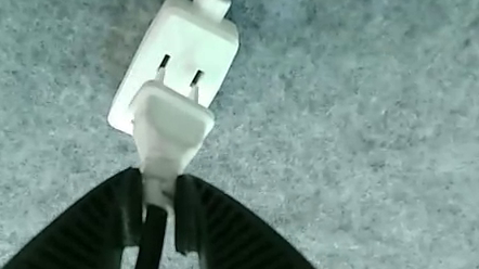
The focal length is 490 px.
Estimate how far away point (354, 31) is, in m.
0.173
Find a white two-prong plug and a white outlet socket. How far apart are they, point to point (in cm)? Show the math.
White two-prong plug: pixel (168, 126), depth ≈ 13.4 cm
White outlet socket: pixel (177, 55), depth ≈ 16.0 cm
Difference across the image ≈ 2.1 cm
Depth difference = 16.0 - 13.4 = 2.6 cm
Straight-line distance = sqrt(difference across the image^2 + depth difference^2) = sqrt(2.1^2 + 2.6^2) = 3.3 cm
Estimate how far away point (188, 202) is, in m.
0.116
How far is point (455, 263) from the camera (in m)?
0.223
